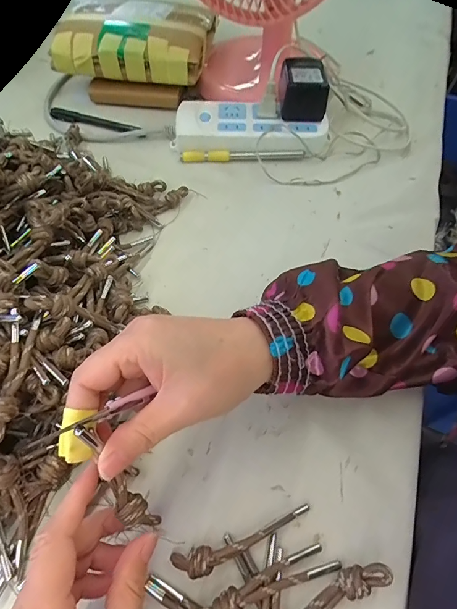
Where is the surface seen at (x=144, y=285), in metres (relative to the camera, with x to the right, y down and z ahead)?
(-0.079, -0.018, 0.343)

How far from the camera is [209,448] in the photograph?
0.269m

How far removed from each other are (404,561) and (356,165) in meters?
0.394

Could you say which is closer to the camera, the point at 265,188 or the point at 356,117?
the point at 265,188

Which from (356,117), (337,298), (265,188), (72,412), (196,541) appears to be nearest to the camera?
(72,412)

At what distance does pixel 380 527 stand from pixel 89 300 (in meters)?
0.264

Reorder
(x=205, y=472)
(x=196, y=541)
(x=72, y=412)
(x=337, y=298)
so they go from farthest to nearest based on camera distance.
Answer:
(x=205, y=472) > (x=196, y=541) > (x=337, y=298) > (x=72, y=412)

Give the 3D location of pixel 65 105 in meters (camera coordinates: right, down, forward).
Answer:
(-0.227, -0.278, 0.503)

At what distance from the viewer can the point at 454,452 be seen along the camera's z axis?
0.844 ft

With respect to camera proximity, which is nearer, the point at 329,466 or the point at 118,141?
the point at 329,466

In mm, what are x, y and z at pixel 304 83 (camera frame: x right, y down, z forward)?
(87, -253, 414)

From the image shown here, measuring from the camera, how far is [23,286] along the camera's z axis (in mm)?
274

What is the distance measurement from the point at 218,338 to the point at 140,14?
1.731 feet

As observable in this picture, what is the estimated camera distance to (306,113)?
0.440 metres

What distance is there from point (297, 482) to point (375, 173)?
0.349 meters

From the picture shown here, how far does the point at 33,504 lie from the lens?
0.789 ft

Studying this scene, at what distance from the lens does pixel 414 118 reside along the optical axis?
65.3cm

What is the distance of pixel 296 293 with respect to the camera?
0.227m

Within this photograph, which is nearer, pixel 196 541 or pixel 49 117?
pixel 196 541

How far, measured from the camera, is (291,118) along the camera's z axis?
1.474ft

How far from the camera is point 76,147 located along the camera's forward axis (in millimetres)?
444

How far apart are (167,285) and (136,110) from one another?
1.003 feet

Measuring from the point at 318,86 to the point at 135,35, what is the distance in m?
0.239
